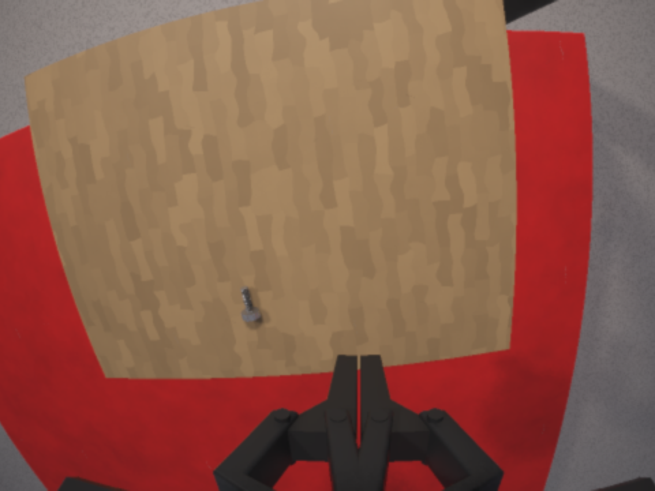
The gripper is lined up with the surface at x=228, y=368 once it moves 11 cm to the left and 12 cm down.
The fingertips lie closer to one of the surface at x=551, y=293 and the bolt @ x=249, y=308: the bolt @ x=249, y=308.
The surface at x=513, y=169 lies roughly 20 cm from the fingertips.
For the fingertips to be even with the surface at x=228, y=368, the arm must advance 16 cm.
